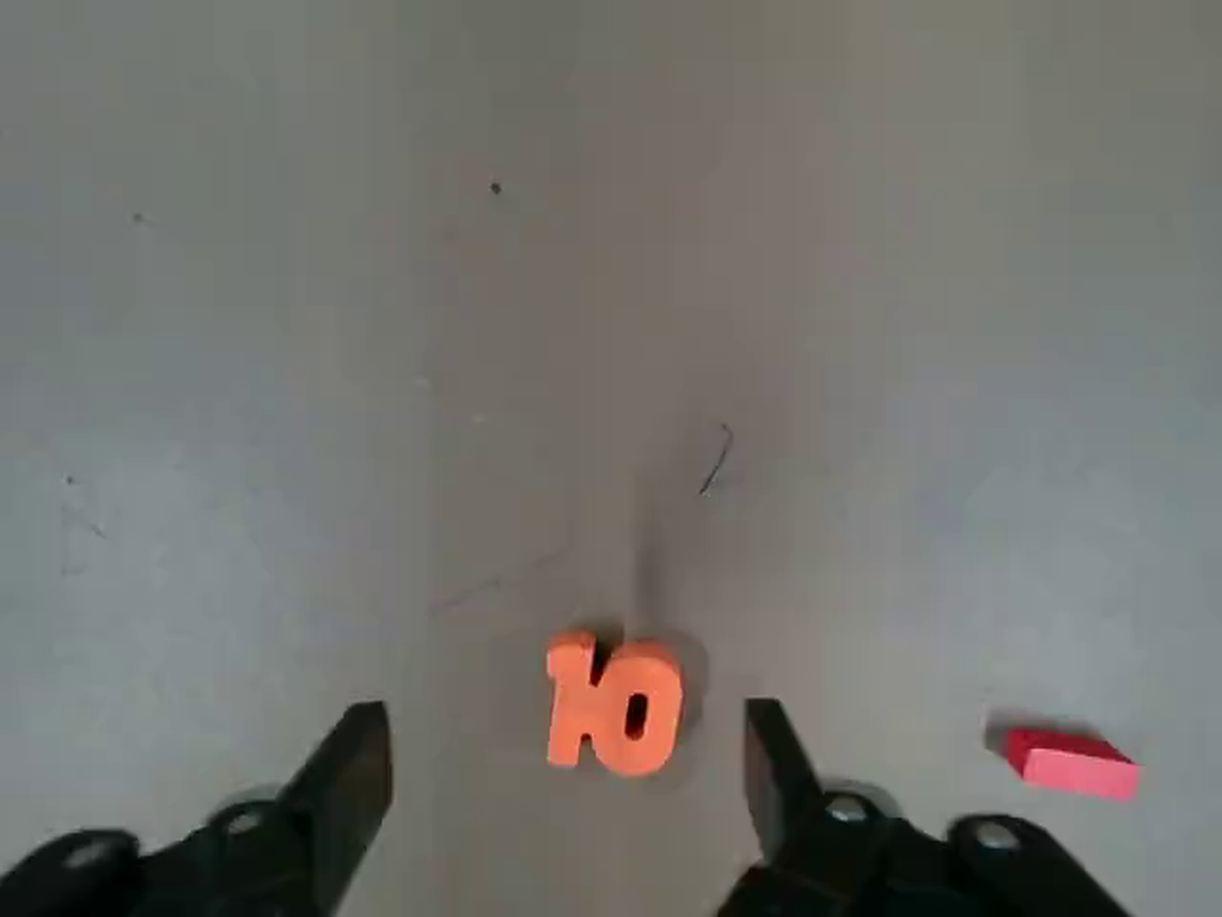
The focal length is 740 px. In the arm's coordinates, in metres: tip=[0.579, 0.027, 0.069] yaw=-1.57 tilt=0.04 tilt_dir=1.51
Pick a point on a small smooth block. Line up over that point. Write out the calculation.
Small smooth block: at (1083, 765)
Where the gripper would land: (594, 620)
Offset right in the image ≈ 0.140 m
Offset up in the image ≈ -0.038 m
Image right, in the arm's axes = (cos(yaw), sin(yaw)) = (cos(-1.57), sin(-1.57)) = (0.001, -1.000)
Image up, in the arm's axes = (-sin(yaw), cos(yaw)) = (1.000, 0.001)
Move = offset right * image right + offset up * image up = 0.140 * (0.001, -1.000) + (-0.038) * (1.000, 0.001) = (-0.038, -0.140) m
Goal = tip + move = (0.579, 0.027) + (-0.038, -0.140) = (0.541, -0.113) m
Distance to move = sqrt((-0.038)^2 + (-0.140)^2) = 0.145 m
Lined up before the move (within 0.02 m)? 0.145 >= 0.02, so no
